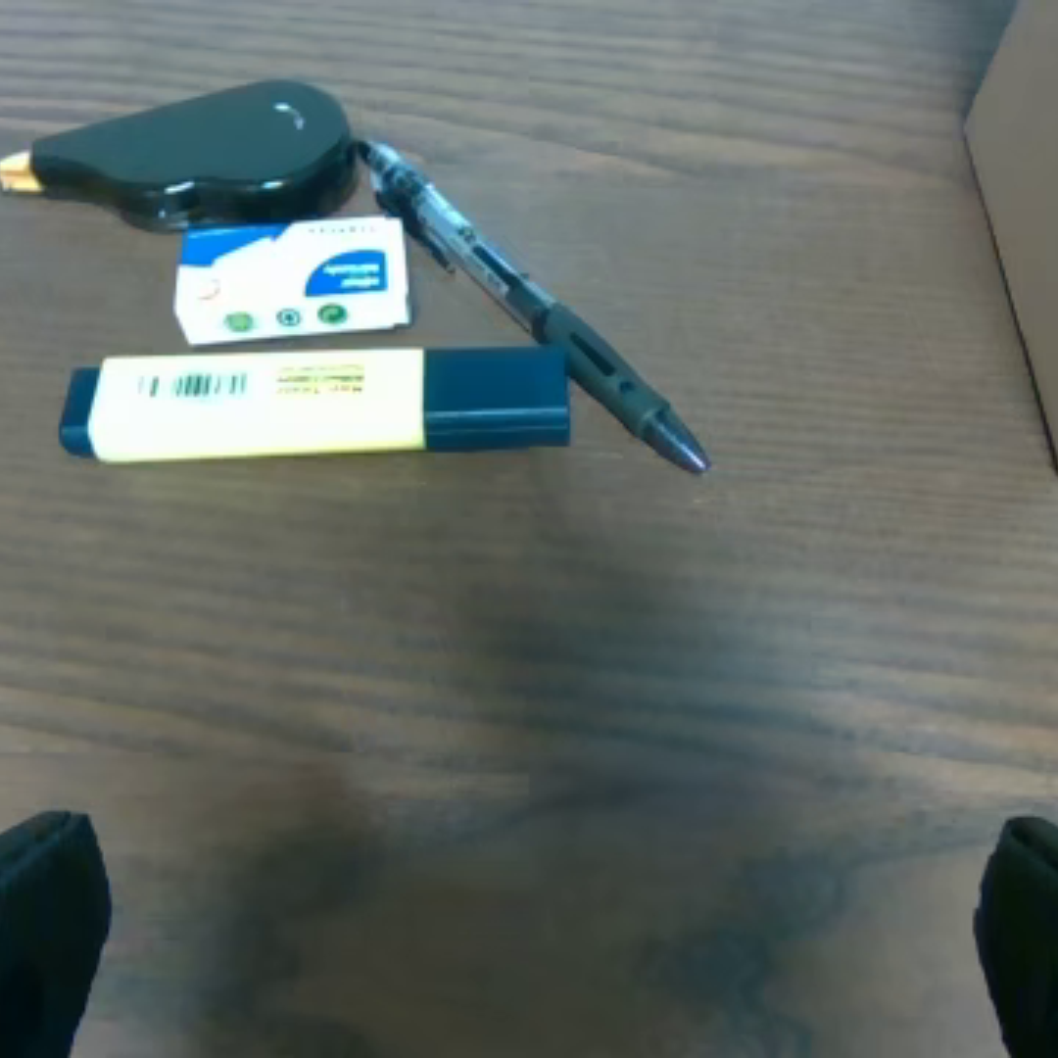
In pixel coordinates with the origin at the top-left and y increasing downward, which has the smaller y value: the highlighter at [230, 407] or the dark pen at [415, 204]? the dark pen
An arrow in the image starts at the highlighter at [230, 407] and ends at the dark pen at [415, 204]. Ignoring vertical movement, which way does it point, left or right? right
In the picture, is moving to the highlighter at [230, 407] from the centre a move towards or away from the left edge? towards
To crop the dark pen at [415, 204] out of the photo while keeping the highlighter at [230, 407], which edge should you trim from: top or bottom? top
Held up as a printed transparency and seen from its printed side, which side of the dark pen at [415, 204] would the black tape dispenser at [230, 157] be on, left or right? left
